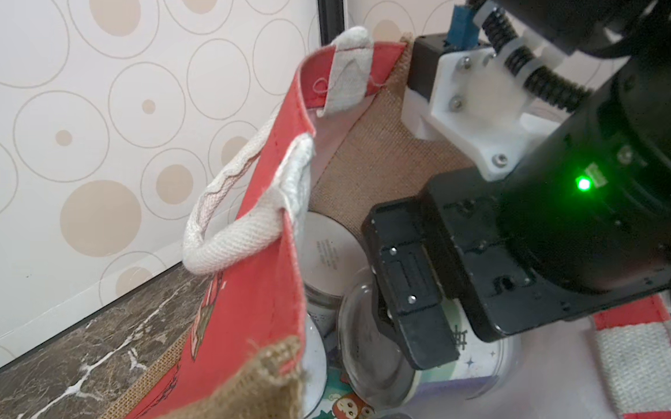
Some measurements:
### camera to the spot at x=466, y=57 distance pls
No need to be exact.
The spot at x=466, y=57 sits about 17 centimeters away.

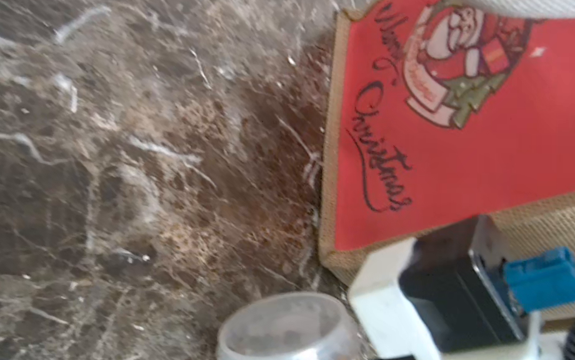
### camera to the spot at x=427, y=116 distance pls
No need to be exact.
The spot at x=427, y=116 sits about 31 centimeters away.

